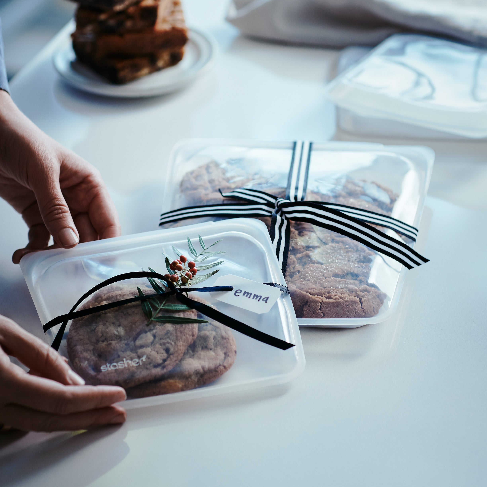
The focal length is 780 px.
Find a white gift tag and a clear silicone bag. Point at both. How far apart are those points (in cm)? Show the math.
White gift tag: pixel (247, 293), depth ≈ 54.0 cm
Clear silicone bag: pixel (165, 344), depth ≈ 51.2 cm
Gap in the image plane ≈ 6.3 cm
Depth gap = 54.0 - 51.2 = 2.8 cm
Distance = sqrt(gap in the image plane^2 + depth gap^2) = sqrt(6.3^2 + 2.8^2) = 6.9 cm
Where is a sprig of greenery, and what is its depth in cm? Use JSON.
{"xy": [183, 278], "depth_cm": 54.1}
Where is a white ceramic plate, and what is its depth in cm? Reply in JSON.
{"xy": [147, 83], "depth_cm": 82.6}
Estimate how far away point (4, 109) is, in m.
0.641
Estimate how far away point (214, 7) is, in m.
1.016
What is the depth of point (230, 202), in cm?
62.4
